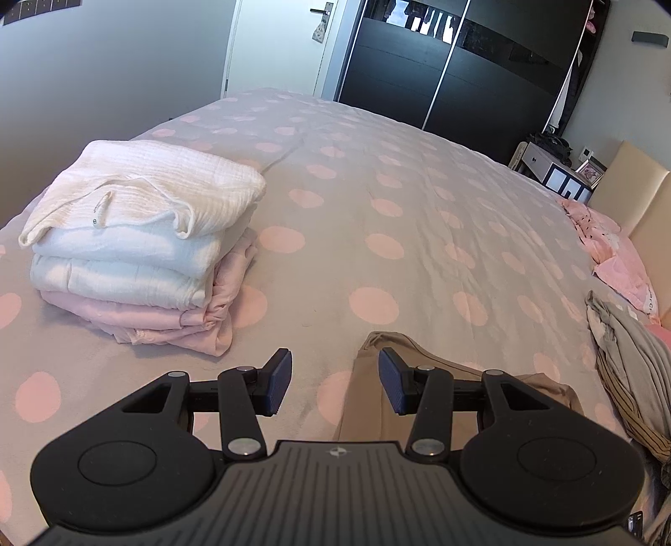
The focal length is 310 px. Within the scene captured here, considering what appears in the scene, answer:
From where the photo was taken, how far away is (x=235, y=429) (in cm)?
6.5

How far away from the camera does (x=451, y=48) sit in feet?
5.58

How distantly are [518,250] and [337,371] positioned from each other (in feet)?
2.03

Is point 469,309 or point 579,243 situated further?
point 579,243

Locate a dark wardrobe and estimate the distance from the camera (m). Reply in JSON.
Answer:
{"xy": [461, 72], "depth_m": 1.801}

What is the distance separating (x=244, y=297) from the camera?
0.39m

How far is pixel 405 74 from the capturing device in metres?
1.93

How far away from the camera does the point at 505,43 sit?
1553mm

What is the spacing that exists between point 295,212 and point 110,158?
0.34 meters

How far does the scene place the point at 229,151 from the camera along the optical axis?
697mm

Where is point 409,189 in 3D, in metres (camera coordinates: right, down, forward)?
(0.187, -0.233, 0.772)

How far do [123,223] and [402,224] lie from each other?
1.683 ft

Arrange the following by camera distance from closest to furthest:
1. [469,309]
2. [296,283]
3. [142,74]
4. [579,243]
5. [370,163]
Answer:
[296,283] < [469,309] < [370,163] < [579,243] < [142,74]

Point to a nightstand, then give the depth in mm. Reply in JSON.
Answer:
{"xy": [554, 171], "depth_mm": 1418}

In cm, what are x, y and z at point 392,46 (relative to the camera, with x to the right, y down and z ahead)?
(41.0, -171.0, 181.1)

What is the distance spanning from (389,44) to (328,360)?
2.36 metres

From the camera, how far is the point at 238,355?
1.092 feet

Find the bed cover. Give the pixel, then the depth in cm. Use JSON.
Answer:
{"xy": [420, 201], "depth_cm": 74.1}

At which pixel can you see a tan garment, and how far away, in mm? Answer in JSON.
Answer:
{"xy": [365, 393], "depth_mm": 334}

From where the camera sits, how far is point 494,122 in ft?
6.45

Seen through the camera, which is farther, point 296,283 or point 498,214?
point 498,214
